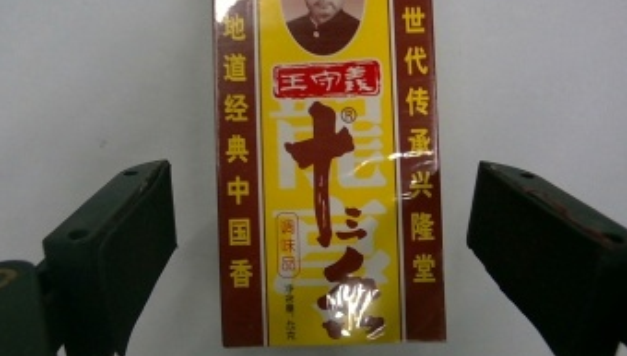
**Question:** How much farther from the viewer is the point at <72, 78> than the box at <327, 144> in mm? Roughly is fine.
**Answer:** 21

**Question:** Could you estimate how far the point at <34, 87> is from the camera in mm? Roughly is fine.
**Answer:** 128

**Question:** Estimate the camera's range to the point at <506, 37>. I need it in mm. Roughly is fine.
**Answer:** 135

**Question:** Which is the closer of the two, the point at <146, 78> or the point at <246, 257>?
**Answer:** point at <246, 257>

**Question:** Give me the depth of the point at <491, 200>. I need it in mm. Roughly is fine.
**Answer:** 92

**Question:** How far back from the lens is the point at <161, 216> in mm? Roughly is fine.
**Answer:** 88

